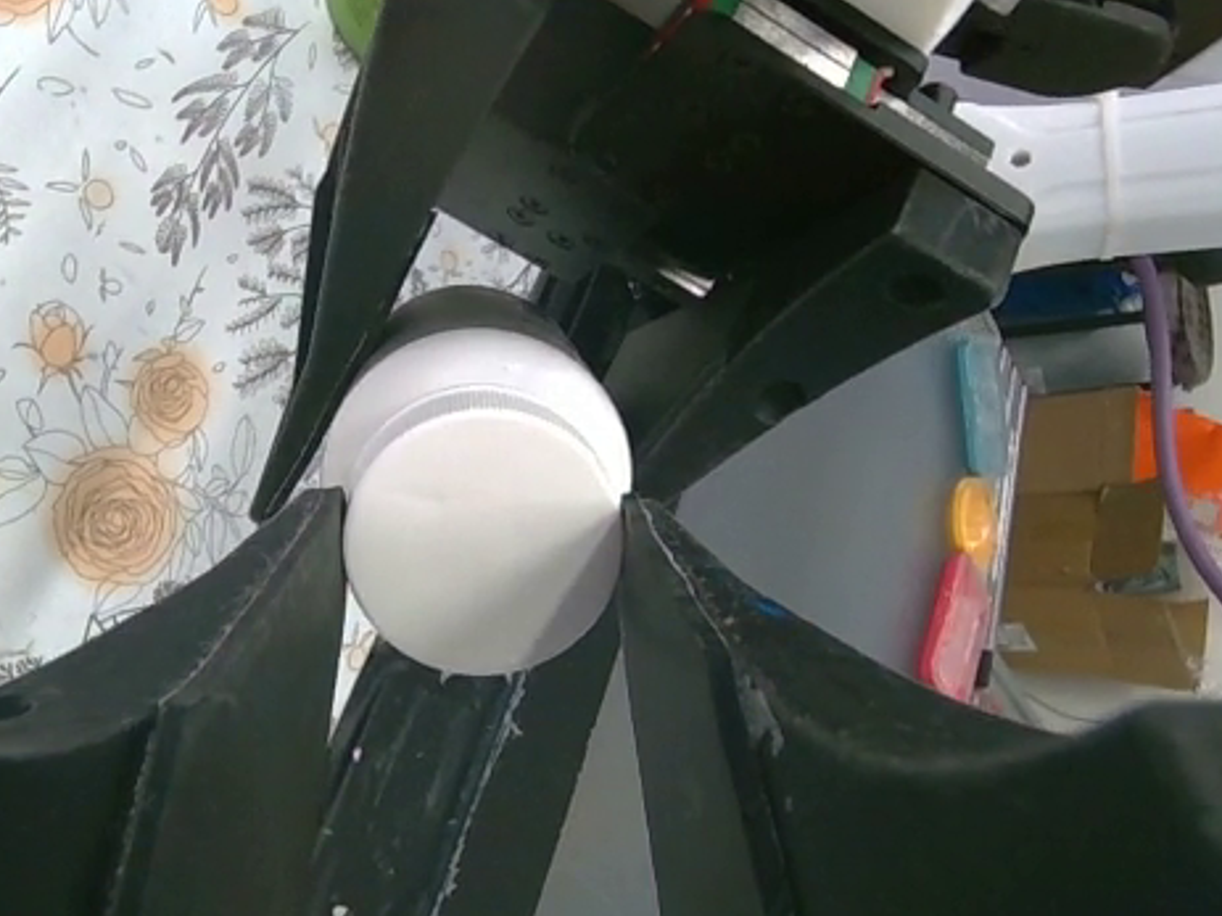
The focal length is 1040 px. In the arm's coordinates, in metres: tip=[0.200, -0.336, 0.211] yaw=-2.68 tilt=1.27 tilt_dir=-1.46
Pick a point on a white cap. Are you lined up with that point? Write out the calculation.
White cap: pixel (481, 516)
Where the gripper would land if lowered straight down: (481, 517)
Gap right in the image ≈ -0.003 m
Gap up in the image ≈ -0.001 m
Image right, in the arm's axes = (cos(yaw), sin(yaw)) = (cos(-2.68), sin(-2.68)) = (-0.895, -0.445)
Image up, in the arm's axes = (-sin(yaw), cos(yaw)) = (0.445, -0.895)
Move = gap right × image right + gap up × image up = -0.003 × (-0.895, -0.445) + (-0.001) × (0.445, -0.895) = (0.002, 0.002) m
Target = tip + move = (0.200, -0.336) + (0.002, 0.002) = (0.202, -0.334) m
Distance to move = √(0.002² + 0.002²) = 0.003 m
Lined up (within 0.02 m)? 0.003 < 0.02, so yes
